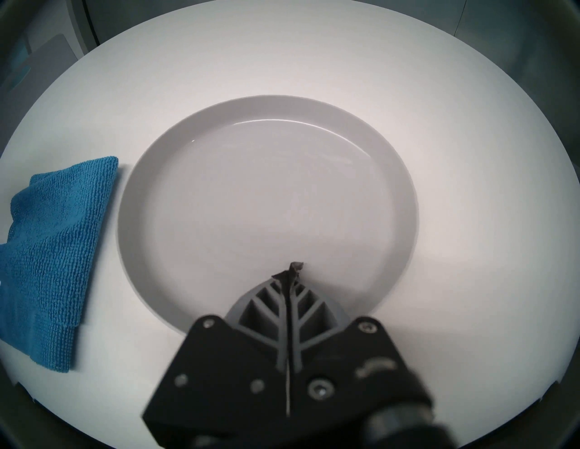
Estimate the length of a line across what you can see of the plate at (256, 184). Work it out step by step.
Actual size ≈ 19.6 cm
Edges: (117, 224), (415, 196)
Apparent size = sqrt((415 - 117)^2 + (224 - 196)^2) = 299 px
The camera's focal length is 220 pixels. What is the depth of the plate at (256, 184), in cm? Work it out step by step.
Distance from the camera = focal length * actual size / apparent size = 220 * 19.6 / 299 = 14.4 cm
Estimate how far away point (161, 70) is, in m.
0.251
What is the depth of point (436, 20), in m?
0.509
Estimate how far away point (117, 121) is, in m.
0.200
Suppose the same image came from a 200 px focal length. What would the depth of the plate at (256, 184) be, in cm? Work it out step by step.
Distance from the camera = focal length * actual size / apparent size = 200 * 19.6 / 299 = 13.1 cm
